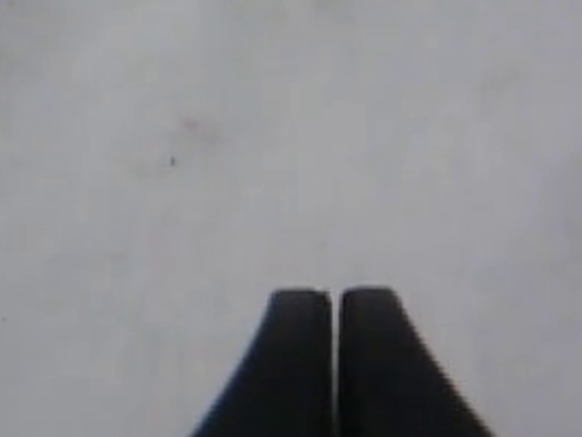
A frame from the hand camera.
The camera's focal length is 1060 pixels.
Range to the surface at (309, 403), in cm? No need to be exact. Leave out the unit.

9

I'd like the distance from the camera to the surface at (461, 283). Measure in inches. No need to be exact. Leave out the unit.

9

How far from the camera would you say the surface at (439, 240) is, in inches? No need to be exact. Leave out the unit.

9

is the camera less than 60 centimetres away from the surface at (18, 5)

Yes.

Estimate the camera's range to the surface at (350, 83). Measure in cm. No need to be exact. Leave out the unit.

27

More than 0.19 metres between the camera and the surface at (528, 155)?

Yes.

